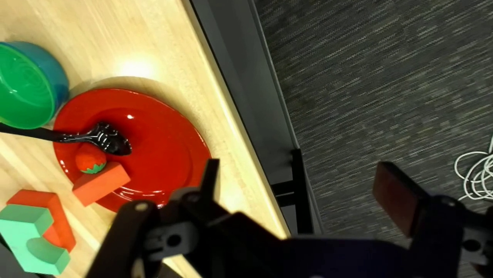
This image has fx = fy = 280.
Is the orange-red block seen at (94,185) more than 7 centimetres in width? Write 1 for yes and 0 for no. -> 0
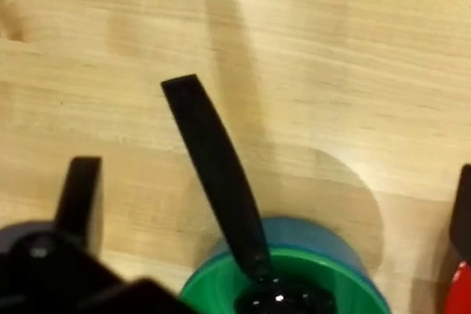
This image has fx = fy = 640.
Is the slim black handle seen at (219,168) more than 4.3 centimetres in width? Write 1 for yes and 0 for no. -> 0
